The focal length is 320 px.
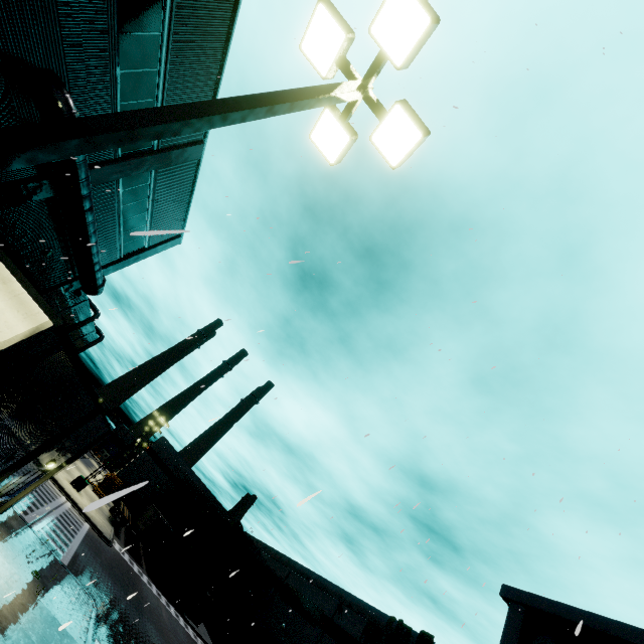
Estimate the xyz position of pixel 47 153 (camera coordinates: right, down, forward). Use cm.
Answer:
(-199, -122, 234)

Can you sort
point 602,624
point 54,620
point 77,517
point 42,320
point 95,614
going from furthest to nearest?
1. point 77,517
2. point 602,624
3. point 95,614
4. point 54,620
5. point 42,320

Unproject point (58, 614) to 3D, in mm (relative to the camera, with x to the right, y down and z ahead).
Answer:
(-10023, 11135, 12266)

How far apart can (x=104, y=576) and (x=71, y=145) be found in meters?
29.2

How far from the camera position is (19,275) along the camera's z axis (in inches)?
134

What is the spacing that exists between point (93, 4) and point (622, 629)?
107 ft

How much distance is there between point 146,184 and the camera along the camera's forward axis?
15.8m

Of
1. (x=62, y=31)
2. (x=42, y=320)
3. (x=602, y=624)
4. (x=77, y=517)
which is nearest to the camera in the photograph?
(x=42, y=320)

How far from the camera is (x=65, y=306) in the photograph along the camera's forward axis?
52.6 metres

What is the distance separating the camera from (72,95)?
9.94 meters

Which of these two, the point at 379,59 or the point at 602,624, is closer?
the point at 379,59

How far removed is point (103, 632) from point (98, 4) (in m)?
24.4

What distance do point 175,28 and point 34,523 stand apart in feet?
80.3

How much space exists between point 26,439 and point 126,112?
27.6 feet

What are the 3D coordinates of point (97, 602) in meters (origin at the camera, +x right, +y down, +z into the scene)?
(-12.02, 14.97, 17.20)

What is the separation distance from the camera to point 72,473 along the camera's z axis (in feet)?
125

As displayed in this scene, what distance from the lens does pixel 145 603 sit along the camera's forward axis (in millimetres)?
25250

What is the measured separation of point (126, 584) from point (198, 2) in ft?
115

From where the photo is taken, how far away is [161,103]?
12.3m

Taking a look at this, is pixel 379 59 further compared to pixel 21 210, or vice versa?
pixel 21 210

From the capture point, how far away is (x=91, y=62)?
31.3ft

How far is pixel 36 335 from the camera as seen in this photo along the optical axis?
11.3 feet

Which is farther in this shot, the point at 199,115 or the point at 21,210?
the point at 21,210
